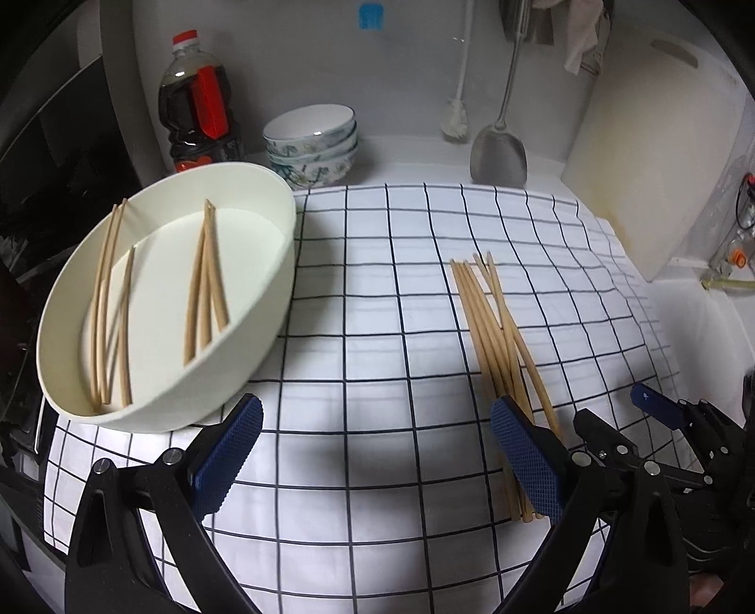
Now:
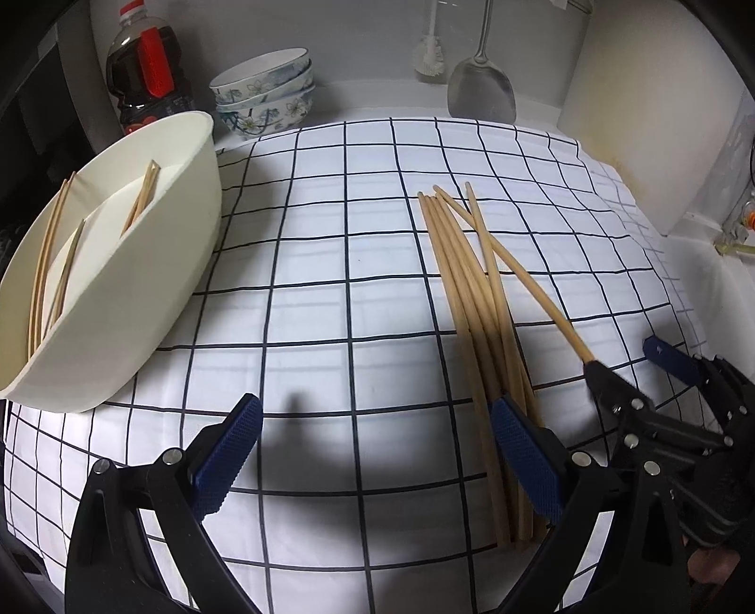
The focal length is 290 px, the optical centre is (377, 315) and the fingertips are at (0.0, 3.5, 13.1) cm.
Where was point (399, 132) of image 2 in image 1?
[432, 199]
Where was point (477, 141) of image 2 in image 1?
[495, 208]
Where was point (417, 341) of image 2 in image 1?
[454, 379]
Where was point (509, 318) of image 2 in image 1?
[517, 362]
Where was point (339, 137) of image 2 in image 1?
[382, 200]
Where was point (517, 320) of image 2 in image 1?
[523, 364]
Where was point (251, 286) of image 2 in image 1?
[327, 334]
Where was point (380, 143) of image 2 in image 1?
[417, 209]
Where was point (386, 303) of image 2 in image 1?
[432, 352]
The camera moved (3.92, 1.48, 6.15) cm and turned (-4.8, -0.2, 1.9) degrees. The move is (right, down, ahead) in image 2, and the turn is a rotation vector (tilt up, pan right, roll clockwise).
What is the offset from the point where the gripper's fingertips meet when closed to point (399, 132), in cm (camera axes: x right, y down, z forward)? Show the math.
In image 1: (432, 199)
Lens distortion: too large to triangulate
Depth by eye ≈ 24.5 cm
Right of the camera ≈ 2.1 cm
Down from the camera ≈ -18.1 cm
From the fingertips = (right, down, depth) - fingertips = (2.1, -18.1, 24.5) - (0.0, 3.5, 13.1) = (2.1, -21.6, 11.4) cm
Is that point where the fingertips would close? no
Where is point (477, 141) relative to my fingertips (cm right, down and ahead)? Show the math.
In image 1: (495, 208)
Lens distortion: too large to triangulate
Depth by eye ≈ 25.1 cm
Right of the camera ≈ 10.5 cm
Down from the camera ≈ -18.2 cm
From the fingertips = (right, down, depth) - fingertips = (10.5, -18.2, 25.1) - (0.0, 3.5, 13.1) = (10.5, -21.7, 12.0) cm
Is that point where the fingertips would close? no
